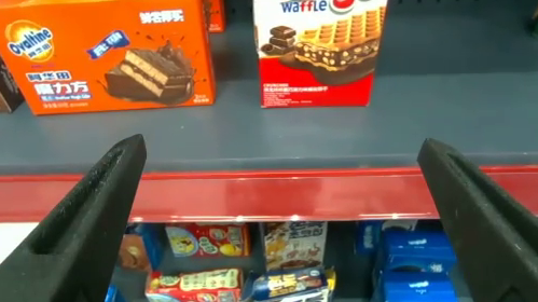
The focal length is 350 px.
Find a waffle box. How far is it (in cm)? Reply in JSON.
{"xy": [318, 35], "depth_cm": 27.6}
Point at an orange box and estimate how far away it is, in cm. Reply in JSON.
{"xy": [98, 47], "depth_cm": 29.3}
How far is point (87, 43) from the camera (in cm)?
29.1
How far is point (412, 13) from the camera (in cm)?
47.5
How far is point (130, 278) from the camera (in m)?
0.667
